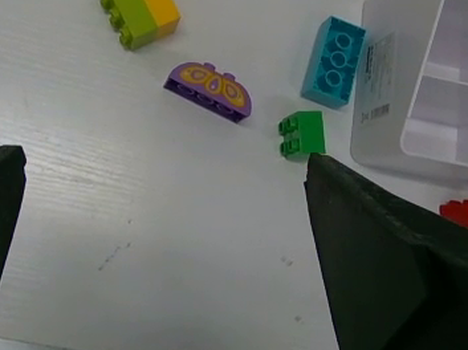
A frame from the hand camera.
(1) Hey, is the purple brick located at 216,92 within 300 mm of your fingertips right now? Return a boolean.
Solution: true
